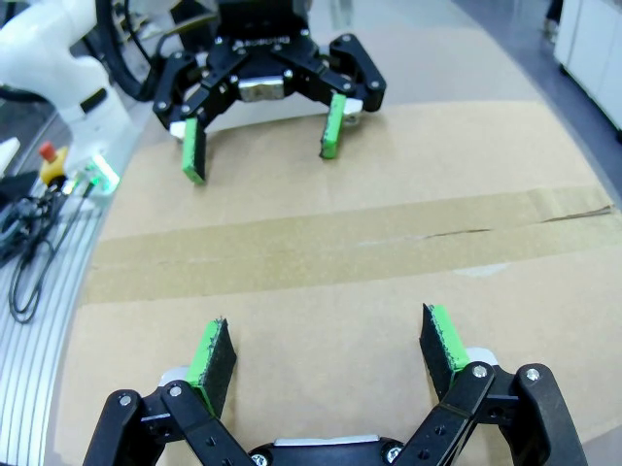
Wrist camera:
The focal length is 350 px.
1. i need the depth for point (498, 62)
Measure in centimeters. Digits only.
48.0
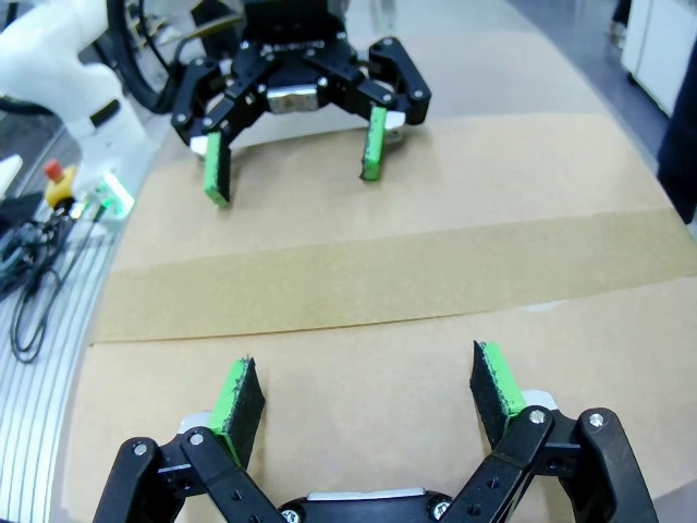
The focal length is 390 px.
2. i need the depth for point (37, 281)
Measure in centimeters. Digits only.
56.8
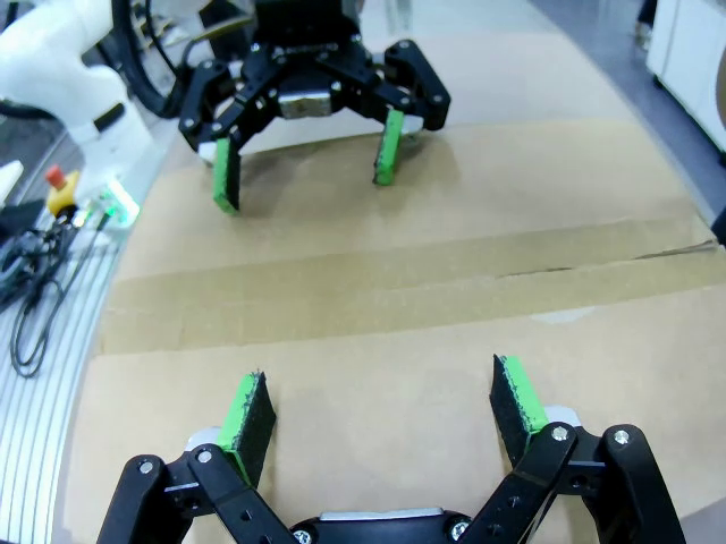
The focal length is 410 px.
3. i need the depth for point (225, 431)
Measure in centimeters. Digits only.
10.7
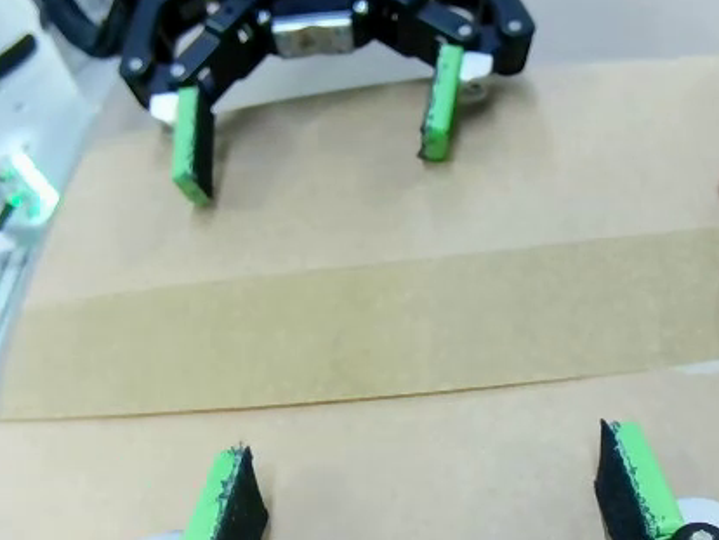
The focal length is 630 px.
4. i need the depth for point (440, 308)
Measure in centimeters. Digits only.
18.3
